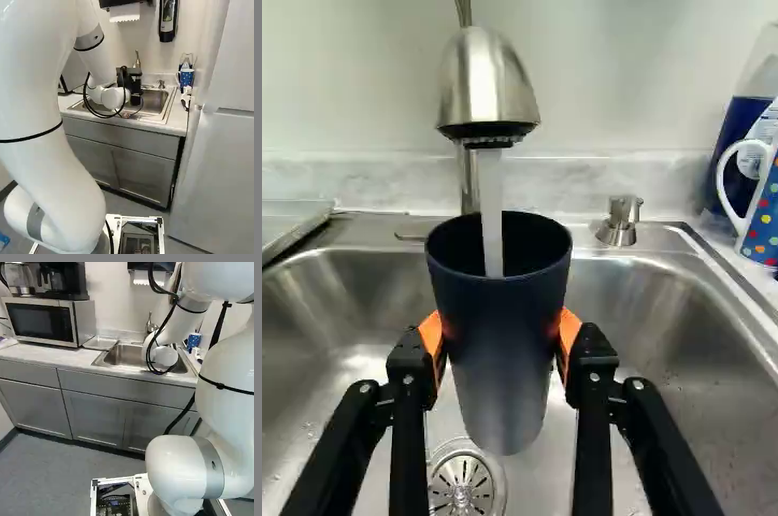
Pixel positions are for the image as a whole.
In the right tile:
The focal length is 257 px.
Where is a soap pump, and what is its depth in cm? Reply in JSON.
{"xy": [619, 220], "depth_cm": 33.6}
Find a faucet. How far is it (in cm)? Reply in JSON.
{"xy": [487, 86], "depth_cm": 11.2}
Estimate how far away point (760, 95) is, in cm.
33.7
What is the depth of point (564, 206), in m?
0.42
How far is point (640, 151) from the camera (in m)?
0.39
